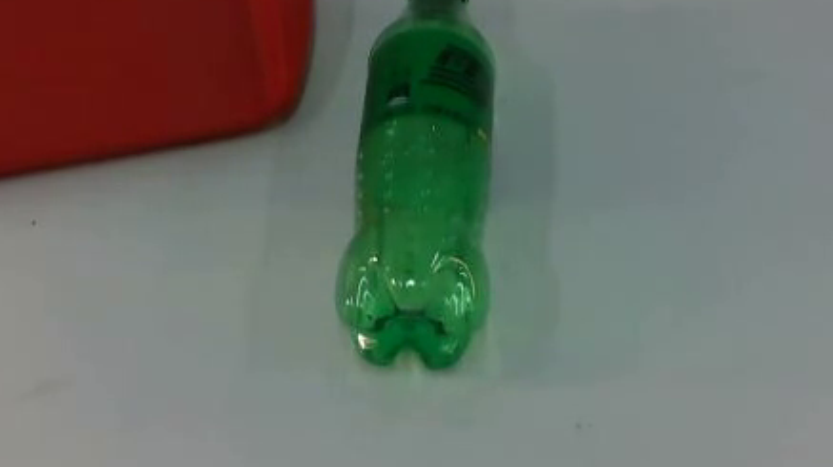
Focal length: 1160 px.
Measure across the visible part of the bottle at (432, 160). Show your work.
Real size ≈ 5.7 cm
Endpoints: (357, 158), (488, 162)
Size in the image = √((488 - 357)² + (162 - 158)²) = 131 px
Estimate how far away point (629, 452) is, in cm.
45.4
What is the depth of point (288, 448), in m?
0.464
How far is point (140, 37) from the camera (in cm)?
63.6
